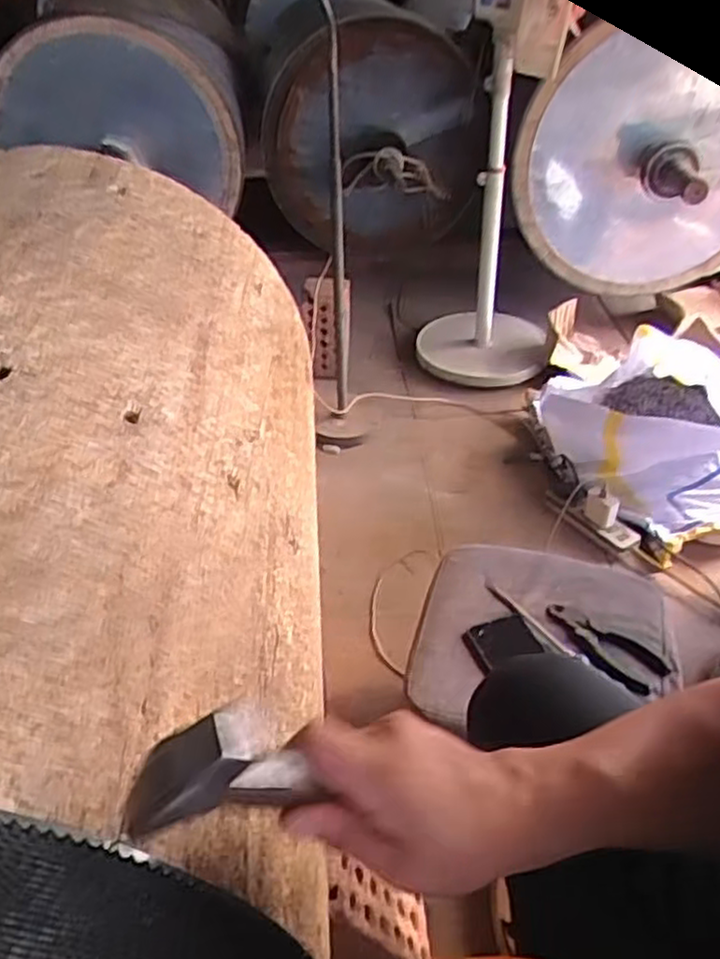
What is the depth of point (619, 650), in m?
0.879
